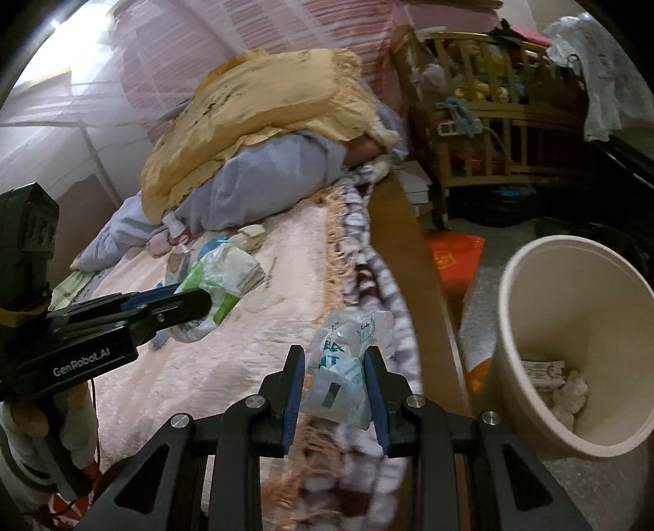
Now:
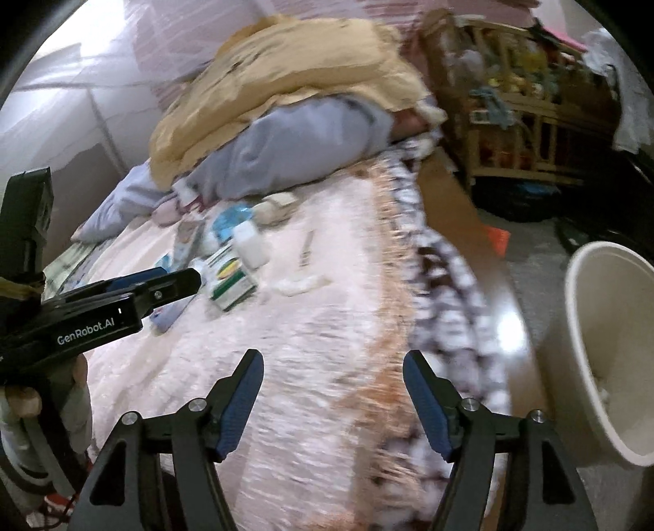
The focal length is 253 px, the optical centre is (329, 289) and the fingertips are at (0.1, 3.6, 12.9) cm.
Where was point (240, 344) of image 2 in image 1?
[217, 352]
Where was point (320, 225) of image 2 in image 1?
[282, 252]
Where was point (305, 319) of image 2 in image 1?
[263, 329]
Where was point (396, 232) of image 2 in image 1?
[339, 253]
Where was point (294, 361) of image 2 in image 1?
[253, 361]
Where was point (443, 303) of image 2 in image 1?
[368, 310]
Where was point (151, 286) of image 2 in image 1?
[154, 309]
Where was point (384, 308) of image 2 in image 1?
[320, 317]
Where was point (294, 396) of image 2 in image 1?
[251, 387]
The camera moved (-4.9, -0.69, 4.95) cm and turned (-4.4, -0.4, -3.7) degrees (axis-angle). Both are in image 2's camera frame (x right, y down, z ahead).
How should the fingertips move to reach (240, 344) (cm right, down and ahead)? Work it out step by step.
Same point in image 1: (217, 352)
Lens distortion: too large to triangulate
Depth by eye ≈ 21.6 cm
Right of the camera ≈ -8.0 cm
Down from the camera ≈ 5.0 cm
From the fingertips = (right, down, depth) - fingertips = (-8.0, 5.0, 21.6) - (0.1, 3.6, 12.9) = (-8.1, 1.4, 8.7) cm
If I closed now, would that point be between the fingertips? no
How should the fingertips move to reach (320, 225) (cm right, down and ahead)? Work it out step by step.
Same point in image 1: (282, 252)
Lens distortion: small
Corrected for the turn = (282, 252) rotated by (4.4, 0.4, 3.7) degrees = (286, 229)
Disparity in x = 286 - 320 = -34 px
Pixels from centre = 286 - 329 = -43 px
Depth = (focal length · move right - pixels from centre · move ahead) / disparity = (253 · (-4.9) - (-43) · 4.95) / (-34) = (-1239.7 - (-212.85)) / (-34) = -1026.85 / (-34) = 30.2 cm
Right of the camera ≈ -1.1 cm
Down from the camera ≈ -7.9 cm
From the fingertips = (right, down, depth) - fingertips = (-1.1, -7.9, 30.2) - (0.1, 3.6, 12.9) = (-1.2, -11.5, 17.3) cm
If I closed now, would that point be between the fingertips? no
